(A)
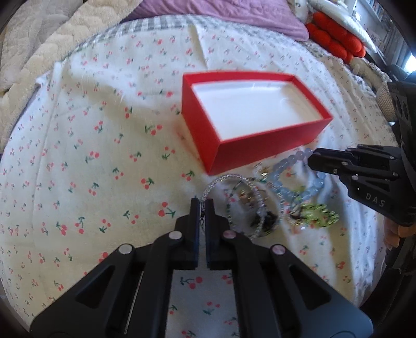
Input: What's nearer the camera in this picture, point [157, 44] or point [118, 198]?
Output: The closer one is point [118, 198].
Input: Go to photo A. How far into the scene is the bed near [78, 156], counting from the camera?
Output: I'd say 146 millimetres.
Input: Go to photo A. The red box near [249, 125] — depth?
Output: Close to 149 millimetres.
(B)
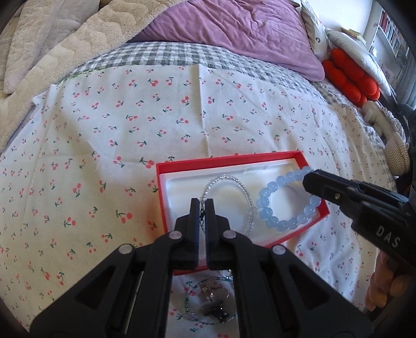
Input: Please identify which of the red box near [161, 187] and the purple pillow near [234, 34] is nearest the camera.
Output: The red box is closer.
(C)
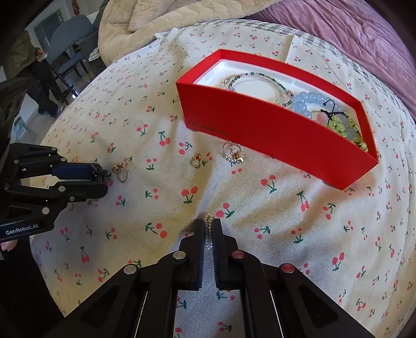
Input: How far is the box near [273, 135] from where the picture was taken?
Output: About 115 millimetres.
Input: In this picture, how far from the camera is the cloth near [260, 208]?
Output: Its depth is about 120 millimetres.
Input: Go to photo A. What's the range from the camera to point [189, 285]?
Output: Point [189, 285] sits about 107 millimetres away.
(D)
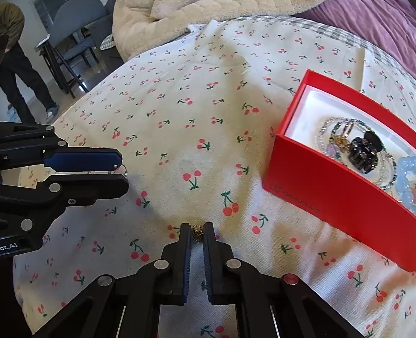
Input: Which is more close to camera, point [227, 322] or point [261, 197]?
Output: Point [227, 322], it seems.
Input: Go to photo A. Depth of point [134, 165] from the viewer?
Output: Around 148 millimetres.
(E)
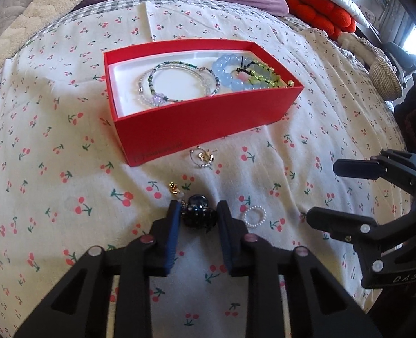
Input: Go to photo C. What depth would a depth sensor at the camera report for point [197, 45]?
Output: Somewhere near 227 millimetres.
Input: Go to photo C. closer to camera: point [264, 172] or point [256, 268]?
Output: Point [256, 268] sits closer.
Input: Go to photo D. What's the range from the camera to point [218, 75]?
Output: I'd say 220 millimetres.
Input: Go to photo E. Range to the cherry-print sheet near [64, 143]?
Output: Close to 116 millimetres.
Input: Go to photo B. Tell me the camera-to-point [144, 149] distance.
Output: I'd say 192 millimetres.
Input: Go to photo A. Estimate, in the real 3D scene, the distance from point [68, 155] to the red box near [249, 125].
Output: About 211 millimetres apart.
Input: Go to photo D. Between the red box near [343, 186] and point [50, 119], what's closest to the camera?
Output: The red box near [343, 186], I think.
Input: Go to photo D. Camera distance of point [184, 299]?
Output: 62 millimetres, roughly.
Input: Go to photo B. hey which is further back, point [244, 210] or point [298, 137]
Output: Point [298, 137] is further.
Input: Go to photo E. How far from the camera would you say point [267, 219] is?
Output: Depth: 138 millimetres.
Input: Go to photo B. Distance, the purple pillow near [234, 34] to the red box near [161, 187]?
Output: Straight line: 529 millimetres.
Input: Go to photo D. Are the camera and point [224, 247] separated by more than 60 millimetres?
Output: yes
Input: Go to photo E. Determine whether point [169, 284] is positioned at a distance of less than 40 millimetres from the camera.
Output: no
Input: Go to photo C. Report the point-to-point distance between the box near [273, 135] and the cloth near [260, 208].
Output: Approximately 58 millimetres.
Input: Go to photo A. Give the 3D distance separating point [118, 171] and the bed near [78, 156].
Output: I'd say 64 millimetres.
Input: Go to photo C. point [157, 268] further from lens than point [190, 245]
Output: no
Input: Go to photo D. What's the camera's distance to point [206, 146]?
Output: I'd say 155 millimetres.
